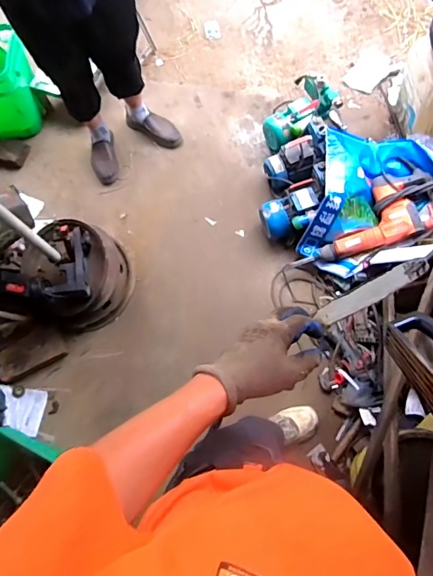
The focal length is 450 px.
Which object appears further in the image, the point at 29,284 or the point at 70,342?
the point at 70,342

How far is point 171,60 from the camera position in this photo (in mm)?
2186

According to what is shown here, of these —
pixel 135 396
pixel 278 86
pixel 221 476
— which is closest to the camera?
pixel 221 476

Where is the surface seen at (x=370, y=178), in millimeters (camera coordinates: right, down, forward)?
(533, -381, 1528)

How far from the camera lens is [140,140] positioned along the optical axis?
6.084 ft

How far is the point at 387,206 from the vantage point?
1466mm

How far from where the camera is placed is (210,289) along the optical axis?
162.7 cm

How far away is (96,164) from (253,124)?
65.9cm

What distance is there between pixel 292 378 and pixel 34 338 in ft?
4.238

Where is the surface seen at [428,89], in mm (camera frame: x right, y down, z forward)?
(699, -656, 1435)

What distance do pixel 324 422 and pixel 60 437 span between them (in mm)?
865

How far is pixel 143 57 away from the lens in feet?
7.040

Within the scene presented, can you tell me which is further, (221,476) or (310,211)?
(310,211)

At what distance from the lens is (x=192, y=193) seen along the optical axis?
1.787 m

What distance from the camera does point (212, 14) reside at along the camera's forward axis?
7.686ft

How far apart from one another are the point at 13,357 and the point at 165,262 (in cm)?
60.5

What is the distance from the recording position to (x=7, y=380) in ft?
5.063

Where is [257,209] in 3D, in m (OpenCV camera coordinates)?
(0.156, -0.299, 1.701)

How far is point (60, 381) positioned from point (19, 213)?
60.3 centimetres

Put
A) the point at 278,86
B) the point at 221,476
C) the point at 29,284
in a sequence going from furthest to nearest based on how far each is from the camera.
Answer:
the point at 278,86 → the point at 29,284 → the point at 221,476

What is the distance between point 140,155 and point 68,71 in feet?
1.734

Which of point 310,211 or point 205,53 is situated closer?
point 310,211

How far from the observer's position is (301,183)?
1.562 m
